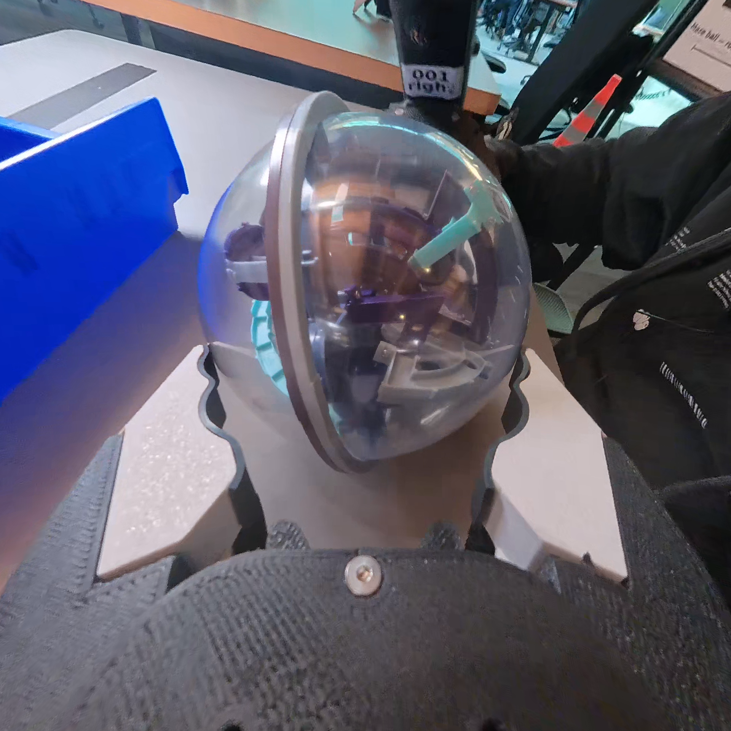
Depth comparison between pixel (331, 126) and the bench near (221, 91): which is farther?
the bench near (221, 91)

